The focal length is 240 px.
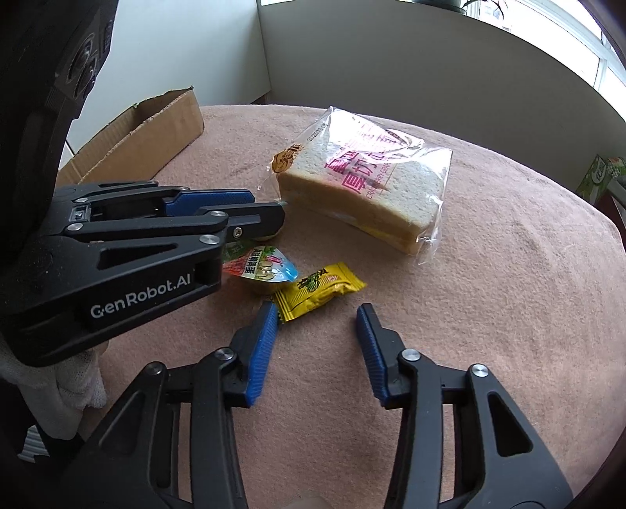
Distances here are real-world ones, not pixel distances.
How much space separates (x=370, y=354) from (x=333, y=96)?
0.75 meters

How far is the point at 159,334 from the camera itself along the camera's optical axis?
121mm

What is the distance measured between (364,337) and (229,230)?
0.257 feet

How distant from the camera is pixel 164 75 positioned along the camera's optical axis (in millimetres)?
338

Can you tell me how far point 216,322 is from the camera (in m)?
0.13

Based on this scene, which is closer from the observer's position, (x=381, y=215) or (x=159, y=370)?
(x=159, y=370)

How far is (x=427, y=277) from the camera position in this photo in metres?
0.14

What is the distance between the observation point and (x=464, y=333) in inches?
4.43

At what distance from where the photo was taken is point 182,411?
9.4 cm

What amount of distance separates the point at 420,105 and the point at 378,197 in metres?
0.61

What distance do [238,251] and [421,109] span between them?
667mm

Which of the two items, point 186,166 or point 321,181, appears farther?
point 186,166

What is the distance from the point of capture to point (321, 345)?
0.384 ft

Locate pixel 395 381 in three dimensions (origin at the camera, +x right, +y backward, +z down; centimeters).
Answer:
(2.6, -6.6, 4.4)

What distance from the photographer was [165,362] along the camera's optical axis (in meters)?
0.11

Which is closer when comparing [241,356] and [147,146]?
[241,356]

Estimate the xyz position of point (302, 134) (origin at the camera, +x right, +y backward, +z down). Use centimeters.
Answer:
(-0.8, -16.1, -8.1)

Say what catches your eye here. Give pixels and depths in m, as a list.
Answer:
- round table (509, 274): 0.129 m
- yellow candy (319, 292): 0.122 m
- red-lidded cup (260, 270): 0.123 m
- bagged bread loaf (368, 186): 0.135 m
- open cardboard box (145, 137): 0.186 m
